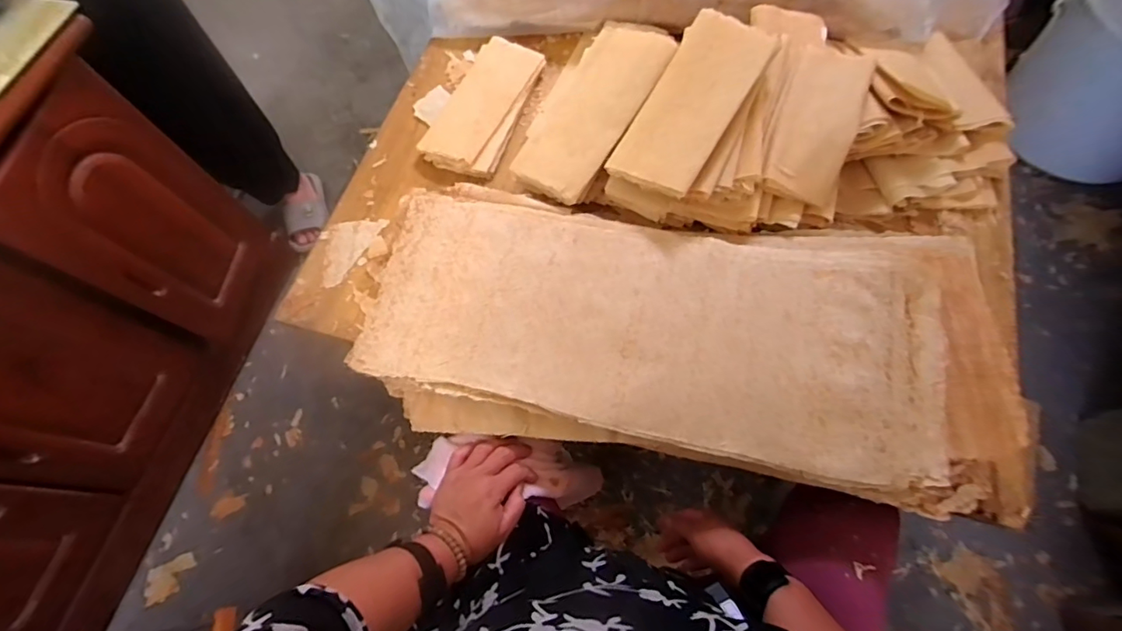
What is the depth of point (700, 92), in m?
0.675
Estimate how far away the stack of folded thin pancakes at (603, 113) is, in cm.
75.1
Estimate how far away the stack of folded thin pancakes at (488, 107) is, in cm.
86.7
